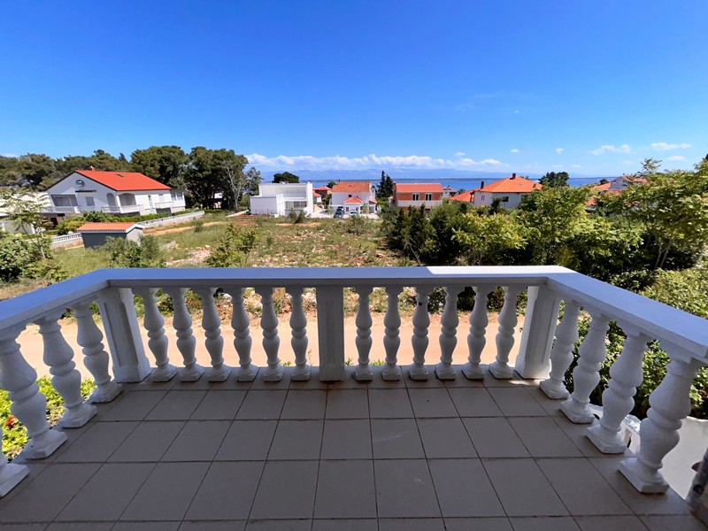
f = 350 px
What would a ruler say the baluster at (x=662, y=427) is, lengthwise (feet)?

1.9 feet

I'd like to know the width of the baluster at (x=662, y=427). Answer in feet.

0.5 feet

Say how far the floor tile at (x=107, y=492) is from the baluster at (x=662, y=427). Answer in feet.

7.4 feet

